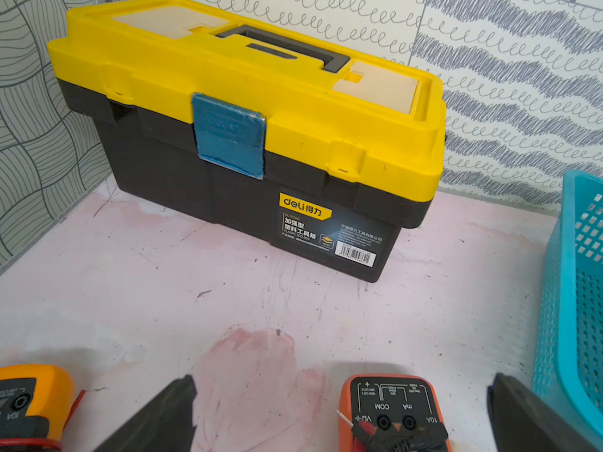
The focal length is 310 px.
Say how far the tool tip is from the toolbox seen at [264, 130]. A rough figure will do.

21 cm.

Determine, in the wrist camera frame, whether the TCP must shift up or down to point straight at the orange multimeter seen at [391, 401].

Down.

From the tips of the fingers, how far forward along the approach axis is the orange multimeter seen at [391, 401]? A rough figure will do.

9 cm.

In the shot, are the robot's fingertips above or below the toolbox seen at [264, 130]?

Below.

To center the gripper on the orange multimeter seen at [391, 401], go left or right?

Right.

